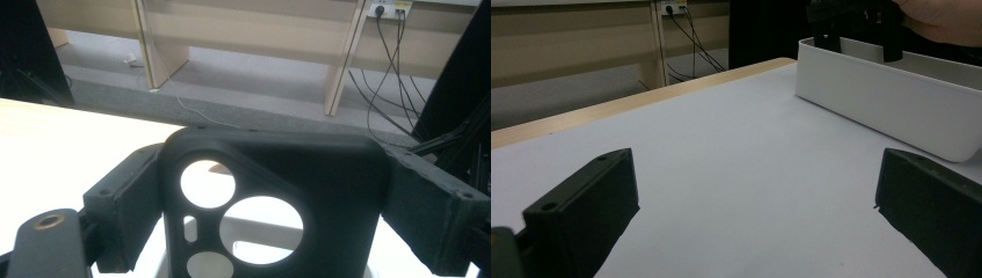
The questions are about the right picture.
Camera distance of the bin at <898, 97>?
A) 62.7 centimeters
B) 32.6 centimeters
B)

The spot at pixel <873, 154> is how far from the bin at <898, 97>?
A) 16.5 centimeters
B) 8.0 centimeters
B)

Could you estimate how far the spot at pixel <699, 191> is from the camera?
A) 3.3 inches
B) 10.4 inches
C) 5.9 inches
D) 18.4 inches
B)

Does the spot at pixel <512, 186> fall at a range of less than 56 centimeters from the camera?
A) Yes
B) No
A)

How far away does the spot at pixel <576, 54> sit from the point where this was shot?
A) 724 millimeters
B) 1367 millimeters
B)

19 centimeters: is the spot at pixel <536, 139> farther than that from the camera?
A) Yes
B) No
A)

